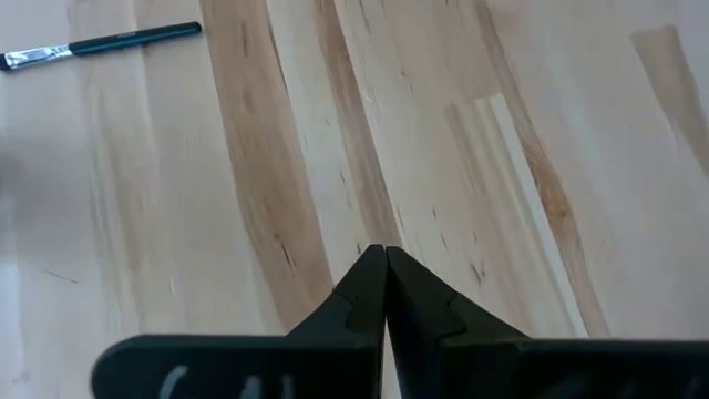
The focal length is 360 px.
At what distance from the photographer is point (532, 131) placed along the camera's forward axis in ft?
0.725

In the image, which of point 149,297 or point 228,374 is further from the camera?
point 149,297

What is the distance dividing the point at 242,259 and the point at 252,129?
0.263ft

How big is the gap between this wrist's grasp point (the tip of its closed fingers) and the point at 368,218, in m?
0.102

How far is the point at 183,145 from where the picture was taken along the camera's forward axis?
0.723ft

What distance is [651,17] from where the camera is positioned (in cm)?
23.6

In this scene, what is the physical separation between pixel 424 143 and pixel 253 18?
142 mm

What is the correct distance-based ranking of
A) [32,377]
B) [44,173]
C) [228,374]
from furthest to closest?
1. [44,173]
2. [32,377]
3. [228,374]

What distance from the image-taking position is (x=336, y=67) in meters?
0.230

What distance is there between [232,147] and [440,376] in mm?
194

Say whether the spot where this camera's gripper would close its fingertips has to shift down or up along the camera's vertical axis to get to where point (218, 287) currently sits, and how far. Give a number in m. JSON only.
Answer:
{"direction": "down", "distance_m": 0.029}

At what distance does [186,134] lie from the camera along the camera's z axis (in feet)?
0.727

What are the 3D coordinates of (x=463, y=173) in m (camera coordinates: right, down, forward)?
(0.064, -0.018, 0.216)

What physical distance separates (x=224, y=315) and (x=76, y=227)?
0.104 meters

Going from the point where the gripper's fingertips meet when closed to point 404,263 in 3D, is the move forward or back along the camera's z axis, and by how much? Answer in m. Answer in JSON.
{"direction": "back", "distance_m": 0.017}

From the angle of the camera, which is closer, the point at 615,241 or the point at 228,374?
the point at 228,374

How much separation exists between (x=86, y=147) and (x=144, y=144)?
36mm

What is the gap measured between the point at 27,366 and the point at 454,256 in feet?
0.802

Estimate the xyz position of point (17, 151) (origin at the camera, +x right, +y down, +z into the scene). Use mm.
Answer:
(-211, -32, 220)

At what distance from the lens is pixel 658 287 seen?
20.2 centimetres

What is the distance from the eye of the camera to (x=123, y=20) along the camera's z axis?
23.8 centimetres

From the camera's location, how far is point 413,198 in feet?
0.698

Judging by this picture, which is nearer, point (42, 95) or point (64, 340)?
point (64, 340)

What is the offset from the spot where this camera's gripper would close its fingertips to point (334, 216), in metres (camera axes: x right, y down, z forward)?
(-0.024, -0.011, 0.101)

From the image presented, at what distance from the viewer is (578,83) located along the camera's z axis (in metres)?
0.227

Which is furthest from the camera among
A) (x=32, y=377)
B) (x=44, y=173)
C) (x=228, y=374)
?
(x=44, y=173)

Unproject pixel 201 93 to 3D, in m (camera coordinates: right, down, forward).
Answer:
(-0.099, -0.070, 0.227)
